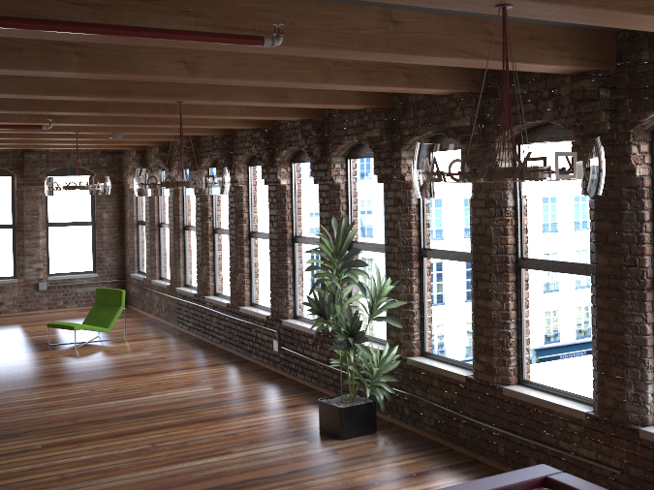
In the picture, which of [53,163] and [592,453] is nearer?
[592,453]

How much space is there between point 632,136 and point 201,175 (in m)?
3.47

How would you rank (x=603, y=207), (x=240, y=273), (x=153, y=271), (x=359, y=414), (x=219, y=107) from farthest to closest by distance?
(x=153, y=271)
(x=240, y=273)
(x=219, y=107)
(x=359, y=414)
(x=603, y=207)

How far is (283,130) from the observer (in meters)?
10.6

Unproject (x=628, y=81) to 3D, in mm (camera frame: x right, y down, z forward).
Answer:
(2027, -1096, 5595)

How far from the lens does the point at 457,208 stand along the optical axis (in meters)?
7.83

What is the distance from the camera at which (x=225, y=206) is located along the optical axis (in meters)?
13.2

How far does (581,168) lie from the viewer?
325 centimetres

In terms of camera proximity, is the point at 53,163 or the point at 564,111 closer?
the point at 564,111

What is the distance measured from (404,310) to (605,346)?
8.89ft

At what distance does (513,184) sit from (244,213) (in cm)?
924

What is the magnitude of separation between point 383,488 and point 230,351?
20.0ft

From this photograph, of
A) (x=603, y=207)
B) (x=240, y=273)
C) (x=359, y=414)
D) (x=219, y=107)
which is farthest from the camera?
(x=240, y=273)

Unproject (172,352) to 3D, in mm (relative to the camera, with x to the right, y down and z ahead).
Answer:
(-2208, 1545, 12718)

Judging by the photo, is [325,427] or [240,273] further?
[240,273]

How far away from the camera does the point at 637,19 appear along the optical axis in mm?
3867

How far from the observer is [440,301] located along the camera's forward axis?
812 centimetres

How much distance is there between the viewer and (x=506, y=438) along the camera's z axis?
23.2 ft

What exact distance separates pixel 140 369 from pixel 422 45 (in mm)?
7853

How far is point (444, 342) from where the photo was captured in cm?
811

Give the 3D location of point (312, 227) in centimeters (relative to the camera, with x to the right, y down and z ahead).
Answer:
(-17, -22, 1054)

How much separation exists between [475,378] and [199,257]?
7197mm

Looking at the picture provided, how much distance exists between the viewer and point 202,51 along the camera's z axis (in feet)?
19.3
